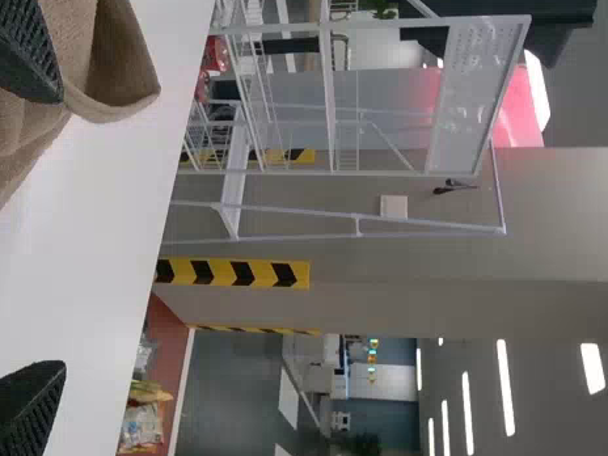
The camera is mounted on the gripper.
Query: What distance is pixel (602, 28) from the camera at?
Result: approximately 403 centimeters
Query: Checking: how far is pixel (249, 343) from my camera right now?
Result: approximately 488 centimeters
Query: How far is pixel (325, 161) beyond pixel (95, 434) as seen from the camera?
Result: approximately 210 centimeters
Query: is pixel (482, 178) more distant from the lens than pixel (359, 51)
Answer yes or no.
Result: no
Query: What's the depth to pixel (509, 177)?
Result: approximately 241 centimeters
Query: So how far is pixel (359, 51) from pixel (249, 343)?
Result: approximately 569 centimeters
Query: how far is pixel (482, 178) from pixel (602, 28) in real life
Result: approximately 253 centimeters
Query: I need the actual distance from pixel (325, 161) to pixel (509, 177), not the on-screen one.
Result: approximately 84 centimeters
